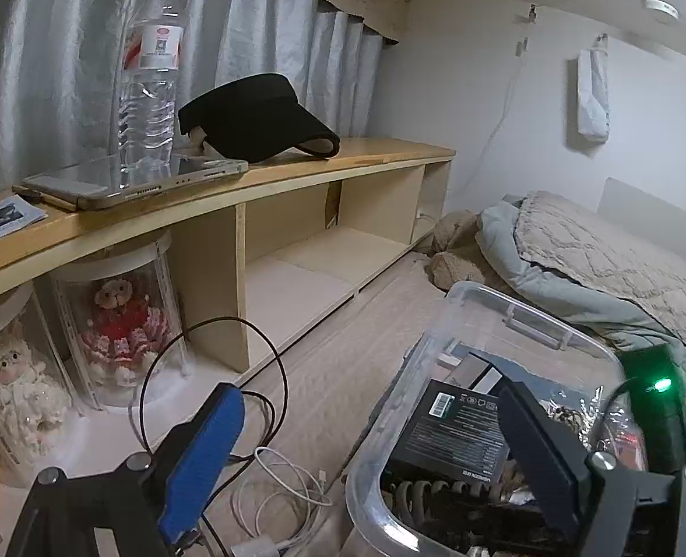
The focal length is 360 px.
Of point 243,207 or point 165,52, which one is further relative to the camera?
point 243,207

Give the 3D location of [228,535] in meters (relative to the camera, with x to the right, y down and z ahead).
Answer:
(-0.125, 0.266, 0.291)

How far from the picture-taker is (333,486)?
364 mm

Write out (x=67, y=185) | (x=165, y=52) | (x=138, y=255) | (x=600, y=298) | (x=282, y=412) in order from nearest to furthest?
(x=67, y=185) → (x=165, y=52) → (x=138, y=255) → (x=282, y=412) → (x=600, y=298)

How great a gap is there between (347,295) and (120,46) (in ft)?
2.136

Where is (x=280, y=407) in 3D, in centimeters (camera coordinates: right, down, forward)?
(-9.1, 18.2, 48.2)

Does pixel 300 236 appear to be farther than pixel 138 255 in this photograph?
Yes

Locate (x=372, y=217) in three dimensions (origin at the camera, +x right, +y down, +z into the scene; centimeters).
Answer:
(8.7, -18.1, 105.8)

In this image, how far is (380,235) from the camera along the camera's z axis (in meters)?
1.067

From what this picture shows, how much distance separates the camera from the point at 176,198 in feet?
0.977

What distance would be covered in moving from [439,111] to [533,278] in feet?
2.412

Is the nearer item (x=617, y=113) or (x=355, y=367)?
(x=355, y=367)

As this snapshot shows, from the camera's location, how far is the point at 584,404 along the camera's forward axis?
14.86 inches

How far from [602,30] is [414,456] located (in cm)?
137.2

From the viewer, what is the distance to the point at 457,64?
3.497ft

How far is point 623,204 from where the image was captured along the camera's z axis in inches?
36.82

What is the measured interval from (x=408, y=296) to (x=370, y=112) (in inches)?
32.43

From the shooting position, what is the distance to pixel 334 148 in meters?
0.485

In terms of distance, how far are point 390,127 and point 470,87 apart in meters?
0.344

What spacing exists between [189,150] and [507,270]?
0.692 m

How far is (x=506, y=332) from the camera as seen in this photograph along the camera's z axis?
45.4 cm

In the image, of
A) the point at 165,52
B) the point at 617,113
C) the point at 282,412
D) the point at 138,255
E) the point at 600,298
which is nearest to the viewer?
the point at 165,52

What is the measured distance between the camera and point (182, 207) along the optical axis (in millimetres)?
308
